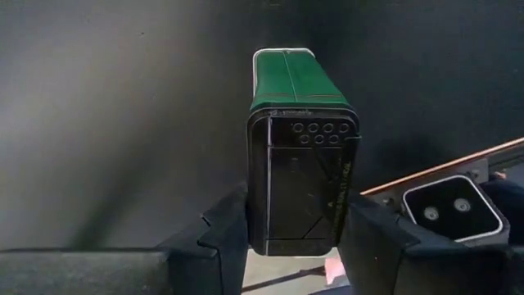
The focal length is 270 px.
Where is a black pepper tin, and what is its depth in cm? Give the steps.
Pixel: (302, 147)
Endpoints: (247, 151), (356, 153)
Size in the image = √((356 - 247)² + (153 - 151)²) = 109 px
Actual size ≈ 3.1 cm
Depth = focal length · actual size / size in the image = 270 · 3.1 / 109 = 7.7 cm
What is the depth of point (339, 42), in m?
0.14
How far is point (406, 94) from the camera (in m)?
0.15
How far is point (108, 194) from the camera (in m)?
0.22
